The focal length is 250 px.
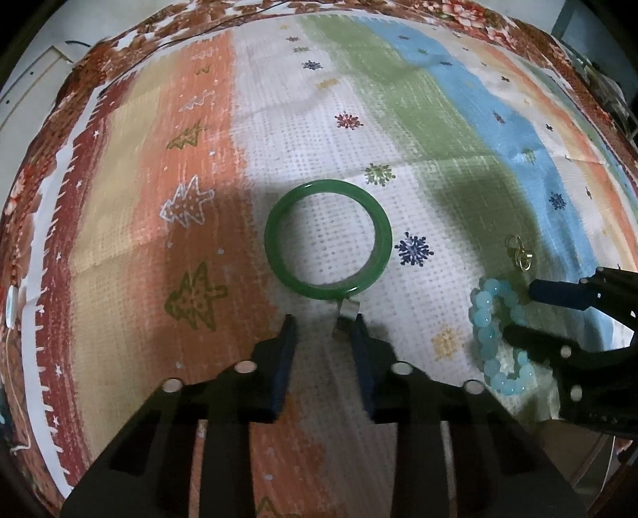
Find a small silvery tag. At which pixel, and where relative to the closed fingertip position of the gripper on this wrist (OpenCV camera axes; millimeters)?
(345, 314), offset (12, -8, -7)

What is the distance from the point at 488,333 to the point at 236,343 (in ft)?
0.486

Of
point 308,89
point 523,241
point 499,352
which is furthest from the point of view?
point 308,89

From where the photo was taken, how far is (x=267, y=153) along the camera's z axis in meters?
0.158

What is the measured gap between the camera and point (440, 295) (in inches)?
5.12

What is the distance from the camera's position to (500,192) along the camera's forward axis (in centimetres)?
15.7

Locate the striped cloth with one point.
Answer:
(418, 119)

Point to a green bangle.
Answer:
[275, 223]

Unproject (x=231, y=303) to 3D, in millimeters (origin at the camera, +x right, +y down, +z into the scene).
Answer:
(-50, 22, 125)

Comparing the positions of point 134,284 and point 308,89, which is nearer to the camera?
point 134,284

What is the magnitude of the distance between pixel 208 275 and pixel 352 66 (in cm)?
25.9

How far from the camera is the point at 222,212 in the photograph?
0.468 ft

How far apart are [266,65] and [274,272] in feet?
0.801

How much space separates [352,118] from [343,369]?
182 mm

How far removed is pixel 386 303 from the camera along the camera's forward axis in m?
0.129

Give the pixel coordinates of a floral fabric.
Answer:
(167, 24)

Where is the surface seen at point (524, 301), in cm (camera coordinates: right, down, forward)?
(14.5, 2.7, 13.0)

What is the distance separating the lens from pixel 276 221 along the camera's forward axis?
0.142 metres

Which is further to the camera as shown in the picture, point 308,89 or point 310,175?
point 308,89

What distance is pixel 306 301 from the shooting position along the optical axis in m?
0.128

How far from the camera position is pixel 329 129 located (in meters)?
0.168
